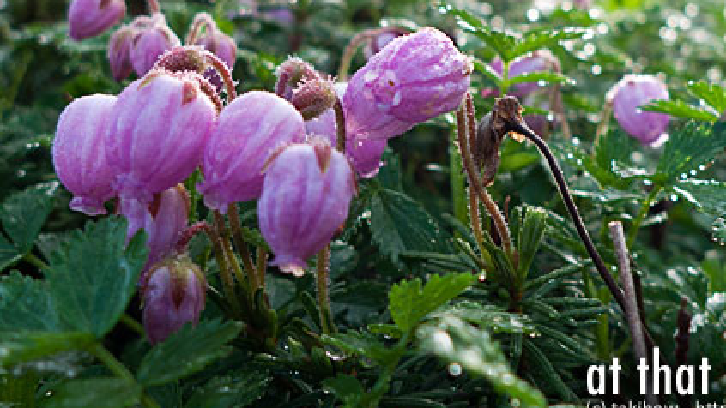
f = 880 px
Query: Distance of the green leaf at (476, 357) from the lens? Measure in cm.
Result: 4.9
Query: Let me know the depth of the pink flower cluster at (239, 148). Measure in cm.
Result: 5.9
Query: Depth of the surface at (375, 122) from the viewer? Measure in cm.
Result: 6.4
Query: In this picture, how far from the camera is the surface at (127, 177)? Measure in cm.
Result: 6.0
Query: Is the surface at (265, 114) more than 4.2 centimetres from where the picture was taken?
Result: yes
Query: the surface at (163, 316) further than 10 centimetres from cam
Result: no
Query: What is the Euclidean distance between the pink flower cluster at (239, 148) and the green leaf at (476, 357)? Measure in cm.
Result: 2.2
